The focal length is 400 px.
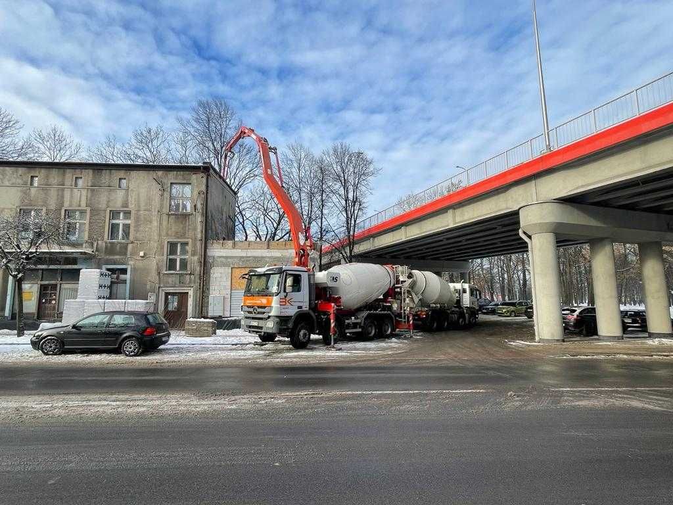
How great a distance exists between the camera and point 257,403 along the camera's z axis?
6.82 m

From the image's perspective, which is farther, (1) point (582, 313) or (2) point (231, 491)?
(1) point (582, 313)

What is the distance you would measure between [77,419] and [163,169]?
21.6 m

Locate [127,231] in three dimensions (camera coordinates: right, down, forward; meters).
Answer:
(-12.59, -1.25, 24.05)

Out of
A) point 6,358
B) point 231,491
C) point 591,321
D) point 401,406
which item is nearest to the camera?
point 231,491

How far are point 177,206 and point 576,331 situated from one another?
947 inches

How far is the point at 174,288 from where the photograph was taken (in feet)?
77.3

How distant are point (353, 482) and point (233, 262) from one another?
71.5ft

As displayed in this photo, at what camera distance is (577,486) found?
3.69m

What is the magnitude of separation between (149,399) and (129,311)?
731cm

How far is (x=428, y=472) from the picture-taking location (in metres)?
4.00

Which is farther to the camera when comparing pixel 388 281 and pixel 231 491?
pixel 388 281

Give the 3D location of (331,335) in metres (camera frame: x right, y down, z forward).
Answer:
(-0.20, 3.30, 15.97)

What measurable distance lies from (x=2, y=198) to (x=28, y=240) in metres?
8.76

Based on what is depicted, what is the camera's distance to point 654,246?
1930 cm

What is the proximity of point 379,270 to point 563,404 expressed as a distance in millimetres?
13023

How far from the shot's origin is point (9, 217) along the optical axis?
21953 millimetres

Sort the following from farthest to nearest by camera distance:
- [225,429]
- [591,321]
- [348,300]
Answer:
[591,321] → [348,300] → [225,429]

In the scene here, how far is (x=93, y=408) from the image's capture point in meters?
6.41

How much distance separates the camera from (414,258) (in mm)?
37094

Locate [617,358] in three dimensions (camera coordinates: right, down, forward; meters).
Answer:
(9.13, 3.45, 12.95)

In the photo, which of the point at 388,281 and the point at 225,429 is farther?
the point at 388,281

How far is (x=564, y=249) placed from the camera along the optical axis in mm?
49312
